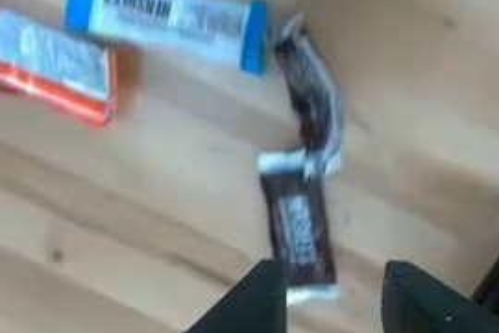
<question>If the orange-red bar near (37, 52) got shoved away from the twisted dark wrapper, would it move to the right from the camera's view?</question>
<answer>no</answer>
<question>Does moving the dark brown bar near (300, 234) leftward, as the camera sees it, eat into the gap between it and the orange-red bar near (37, 52)?</question>
<answer>yes</answer>
<question>Should a gripper that must stay clear of the blue-and-white bar near (167, 12) avoid moving left from the twisted dark wrapper, as seen by the camera?</question>
<answer>yes</answer>
